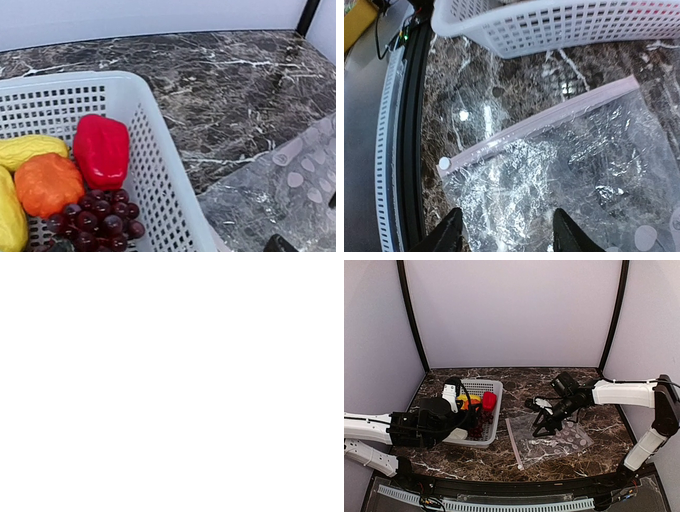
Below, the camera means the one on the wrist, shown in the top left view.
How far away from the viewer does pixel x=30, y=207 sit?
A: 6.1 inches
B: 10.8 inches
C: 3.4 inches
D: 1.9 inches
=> B: 10.8 inches
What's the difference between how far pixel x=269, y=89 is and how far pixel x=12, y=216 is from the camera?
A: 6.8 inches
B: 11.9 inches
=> B: 11.9 inches
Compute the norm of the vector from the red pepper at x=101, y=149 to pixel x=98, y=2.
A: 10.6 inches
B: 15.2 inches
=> B: 15.2 inches
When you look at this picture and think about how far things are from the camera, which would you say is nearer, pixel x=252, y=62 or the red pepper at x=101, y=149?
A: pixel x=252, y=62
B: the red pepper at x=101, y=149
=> B: the red pepper at x=101, y=149
